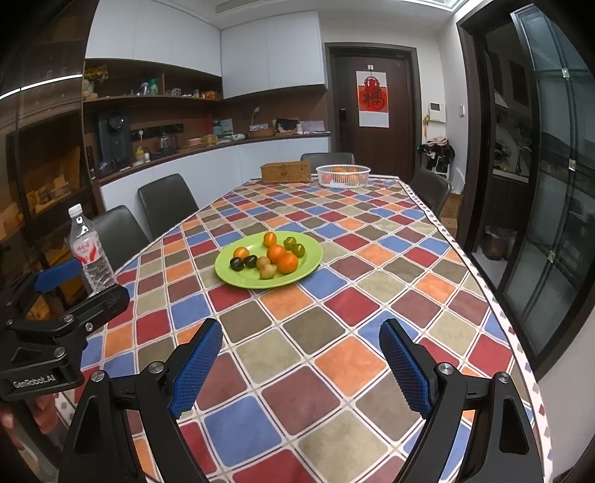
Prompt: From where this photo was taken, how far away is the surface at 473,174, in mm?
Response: 1452 millimetres

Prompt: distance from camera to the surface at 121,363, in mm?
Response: 242 millimetres

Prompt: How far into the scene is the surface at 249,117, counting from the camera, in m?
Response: 2.135 metres

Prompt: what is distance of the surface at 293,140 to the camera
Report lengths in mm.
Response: 1981 millimetres

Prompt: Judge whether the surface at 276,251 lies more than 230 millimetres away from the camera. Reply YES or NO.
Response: YES

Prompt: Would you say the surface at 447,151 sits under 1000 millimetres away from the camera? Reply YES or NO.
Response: NO

